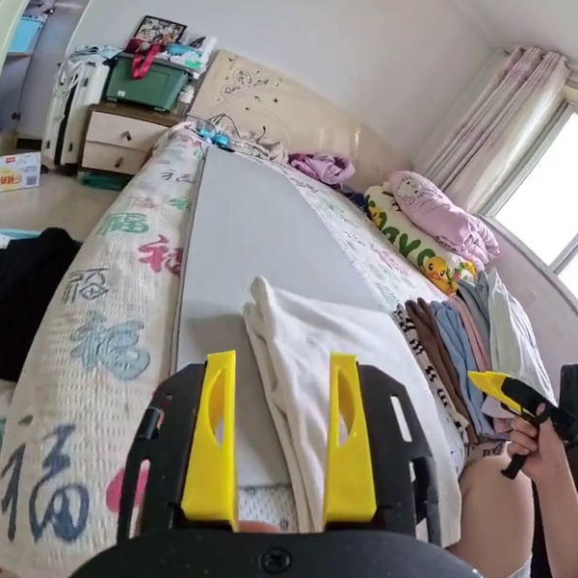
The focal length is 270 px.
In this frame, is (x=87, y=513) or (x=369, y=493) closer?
(x=369, y=493)

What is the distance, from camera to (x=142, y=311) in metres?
0.287

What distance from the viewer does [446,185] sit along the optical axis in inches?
77.88

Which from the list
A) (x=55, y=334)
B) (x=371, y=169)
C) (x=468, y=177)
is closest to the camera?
(x=55, y=334)

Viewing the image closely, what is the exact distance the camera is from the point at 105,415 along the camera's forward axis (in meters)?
0.174

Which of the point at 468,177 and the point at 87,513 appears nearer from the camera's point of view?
the point at 87,513

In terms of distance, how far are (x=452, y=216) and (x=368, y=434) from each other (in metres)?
1.590

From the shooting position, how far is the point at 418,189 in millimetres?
1592

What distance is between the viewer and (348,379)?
97mm

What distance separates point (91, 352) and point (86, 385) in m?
0.038

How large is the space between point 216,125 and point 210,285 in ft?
5.000

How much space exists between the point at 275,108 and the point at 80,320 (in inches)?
83.82

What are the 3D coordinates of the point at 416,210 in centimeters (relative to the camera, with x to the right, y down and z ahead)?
(77.4, -50.8, 155.5)

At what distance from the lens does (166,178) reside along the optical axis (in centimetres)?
71.1

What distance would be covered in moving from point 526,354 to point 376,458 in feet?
2.212

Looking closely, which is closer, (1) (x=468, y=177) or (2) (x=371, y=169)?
(1) (x=468, y=177)

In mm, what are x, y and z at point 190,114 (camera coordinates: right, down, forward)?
(-664, -1256, 1652)

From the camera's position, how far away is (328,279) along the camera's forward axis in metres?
0.582

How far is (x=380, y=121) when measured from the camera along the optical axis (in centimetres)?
214.0

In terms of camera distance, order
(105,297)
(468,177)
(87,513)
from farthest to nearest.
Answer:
(468,177) > (105,297) > (87,513)

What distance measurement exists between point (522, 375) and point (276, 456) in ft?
1.910

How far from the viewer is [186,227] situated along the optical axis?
0.507 m

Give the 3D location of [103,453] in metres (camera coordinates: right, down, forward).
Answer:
(-0.142, 0.116, 0.148)
